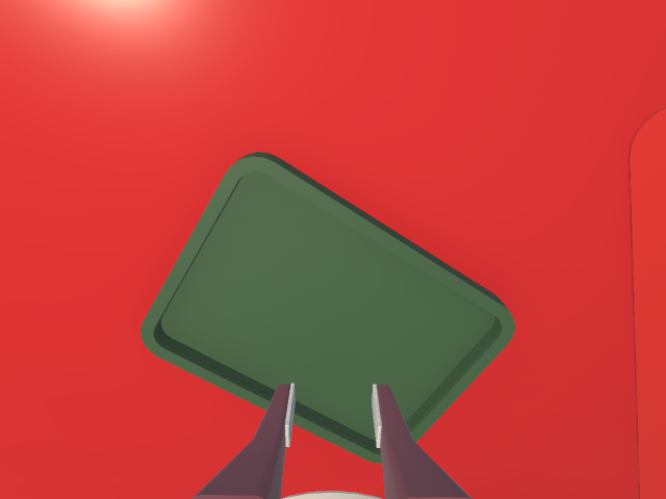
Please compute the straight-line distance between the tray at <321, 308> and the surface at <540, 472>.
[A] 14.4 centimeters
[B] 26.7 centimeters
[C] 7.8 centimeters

[A] 14.4 centimeters

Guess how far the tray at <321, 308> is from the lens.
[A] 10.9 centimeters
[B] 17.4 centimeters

[B] 17.4 centimeters

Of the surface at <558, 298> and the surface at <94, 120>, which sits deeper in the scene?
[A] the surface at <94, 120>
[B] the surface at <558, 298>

[B] the surface at <558, 298>

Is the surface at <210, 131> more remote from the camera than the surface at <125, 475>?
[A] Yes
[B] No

[B] No

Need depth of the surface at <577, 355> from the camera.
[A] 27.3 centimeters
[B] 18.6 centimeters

[B] 18.6 centimeters

